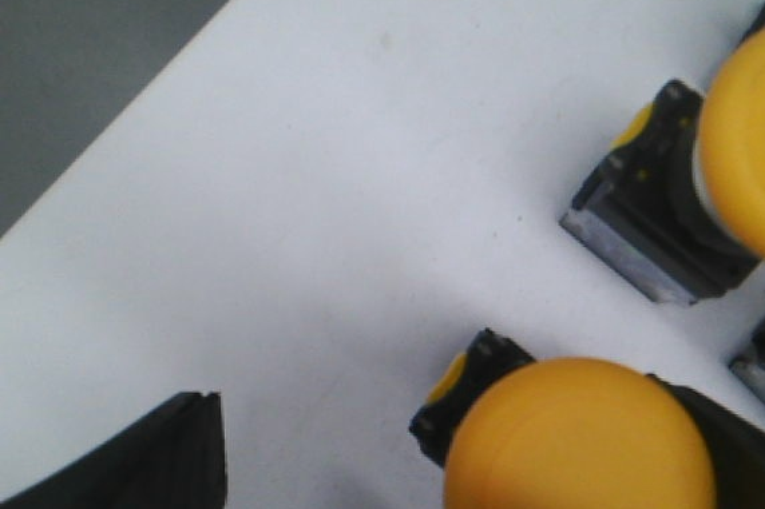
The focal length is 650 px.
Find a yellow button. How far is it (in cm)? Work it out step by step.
Position in the image: (581, 497)
Endpoints: (444, 494), (713, 494)
Apparent span = 713 - 444 = 269 px
Physical span ≈ 3.8 cm
Distance from the camera = focal length * physical span / apparent span = 650 * 3.8 / 269 = 9.2 cm
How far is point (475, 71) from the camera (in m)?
0.172
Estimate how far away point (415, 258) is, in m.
0.168
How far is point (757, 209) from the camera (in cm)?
9.5
